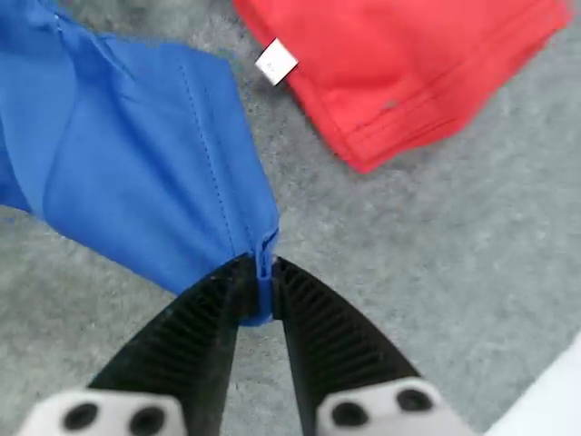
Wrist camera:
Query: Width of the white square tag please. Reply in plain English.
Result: My estimate is 1.5 cm.
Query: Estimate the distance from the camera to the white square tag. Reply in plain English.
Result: Estimated at 19.0 cm.
